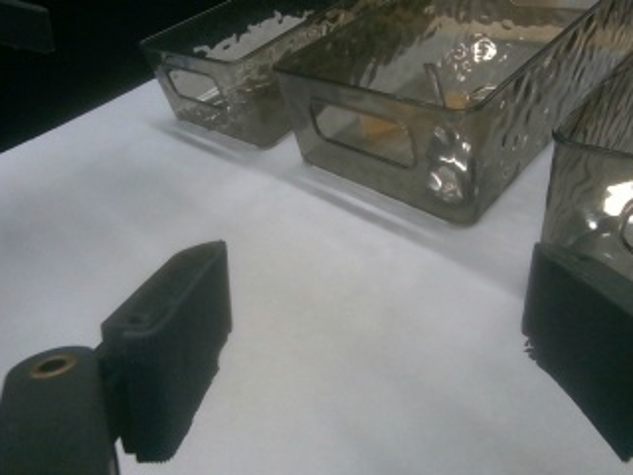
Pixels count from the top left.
Looking through the camera, point <319, 101> is about 10.7 inches away.
The 3D distance between point <216, 337> and point <386, 412> comes to 5.1 inches.
From the lens, point <216, 337> is about 3.0 inches away.
Point <218, 204> appears at a camera distance of 12.7 inches.
Relative to the camera, point <394, 202> sits at a depth of 11.1 inches.
